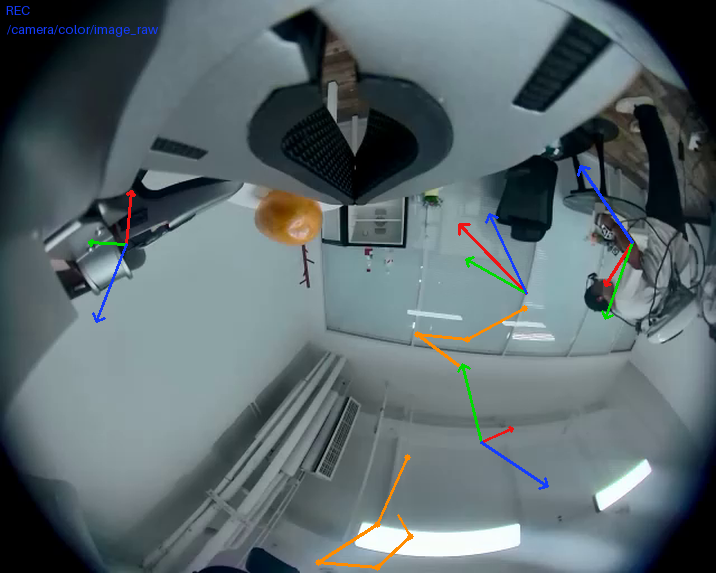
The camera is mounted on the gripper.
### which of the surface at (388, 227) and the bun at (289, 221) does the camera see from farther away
the surface at (388, 227)

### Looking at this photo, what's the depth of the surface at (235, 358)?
1.15 m

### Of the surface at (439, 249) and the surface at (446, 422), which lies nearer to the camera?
the surface at (439, 249)

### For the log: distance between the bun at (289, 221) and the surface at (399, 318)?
1.74 m

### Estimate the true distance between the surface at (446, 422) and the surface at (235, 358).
2.81 m

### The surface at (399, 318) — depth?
1.77 m

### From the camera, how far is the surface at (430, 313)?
1.65 m

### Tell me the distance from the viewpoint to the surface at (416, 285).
1.61 m

